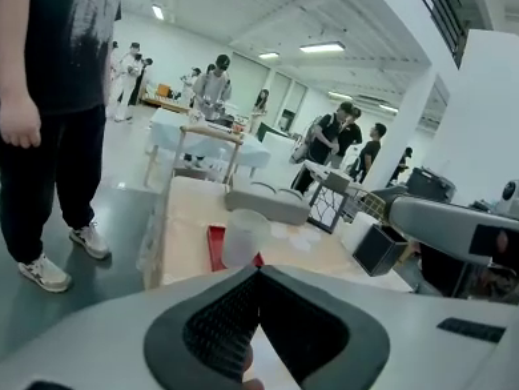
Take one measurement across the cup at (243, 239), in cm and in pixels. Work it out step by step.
True size ≈ 6.6 cm
Endpoints: (225, 235), (263, 244)
Apparent size = √((263 - 225)² + (244 - 235)²) = 39 px
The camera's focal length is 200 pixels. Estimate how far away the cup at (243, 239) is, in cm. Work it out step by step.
Depth = focal length · true size / apparent size = 200 · 6.6 / 39 = 33.8 cm
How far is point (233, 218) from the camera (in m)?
0.348
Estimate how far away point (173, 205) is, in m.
0.457
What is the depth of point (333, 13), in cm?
239.9
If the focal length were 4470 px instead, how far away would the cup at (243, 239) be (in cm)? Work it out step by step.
Depth = focal length · true size / apparent size = 4470 · 6.6 / 39 = 756.5 cm
